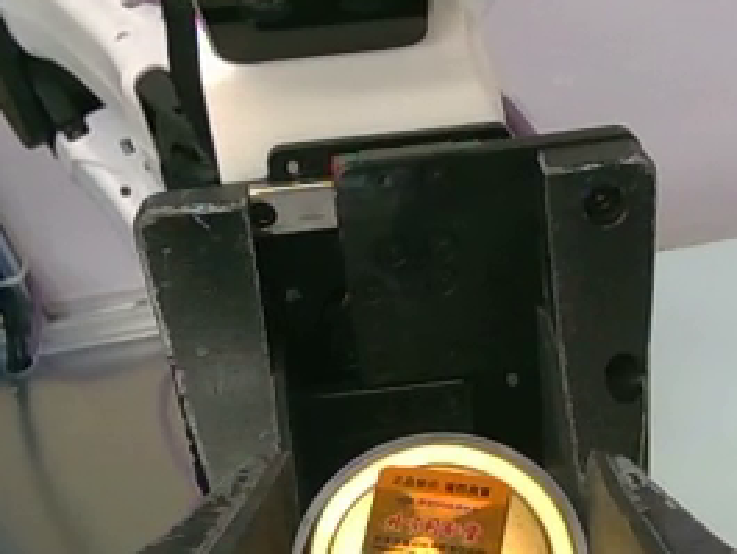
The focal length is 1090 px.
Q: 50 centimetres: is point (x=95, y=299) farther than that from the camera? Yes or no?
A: yes
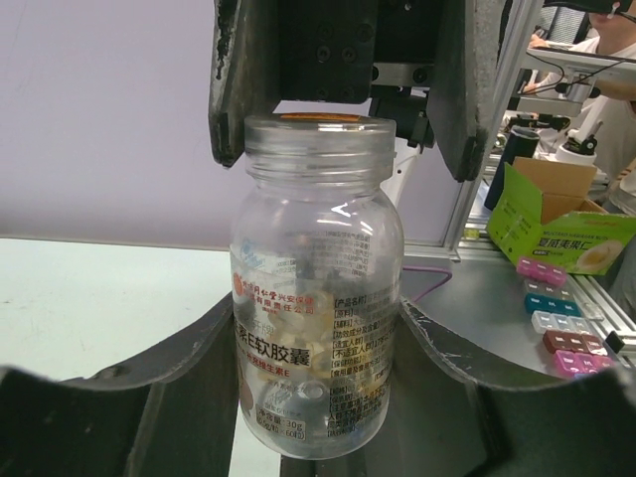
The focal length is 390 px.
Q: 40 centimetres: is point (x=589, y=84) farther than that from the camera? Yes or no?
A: yes
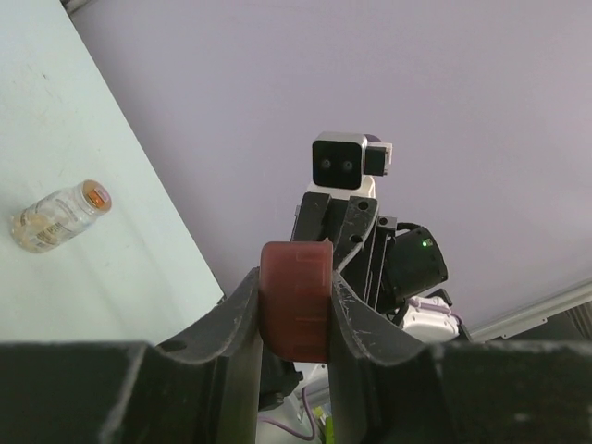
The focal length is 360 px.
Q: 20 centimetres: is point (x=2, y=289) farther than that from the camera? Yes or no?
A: yes
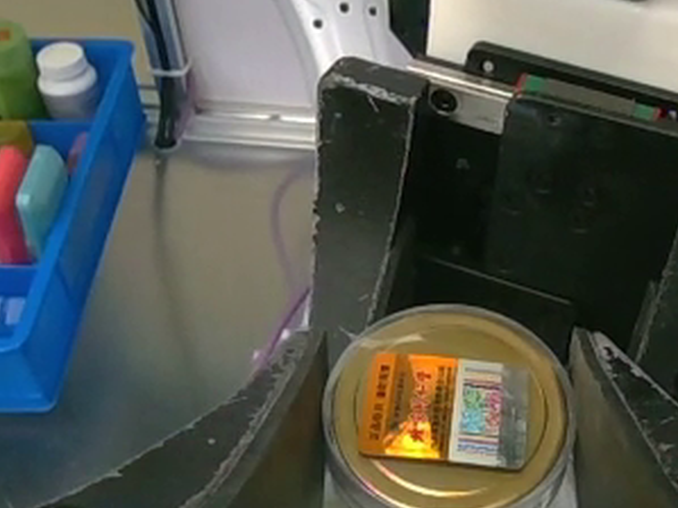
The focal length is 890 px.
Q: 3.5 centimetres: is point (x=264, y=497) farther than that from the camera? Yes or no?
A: yes
